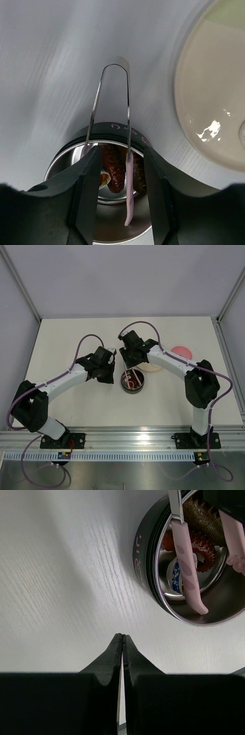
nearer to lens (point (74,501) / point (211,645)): point (74,501)
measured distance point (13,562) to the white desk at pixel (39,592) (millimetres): 33
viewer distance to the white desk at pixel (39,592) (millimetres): 192
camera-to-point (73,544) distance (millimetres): 184
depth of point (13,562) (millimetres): 177
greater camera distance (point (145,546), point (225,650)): point (225,650)
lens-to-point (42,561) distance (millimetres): 182
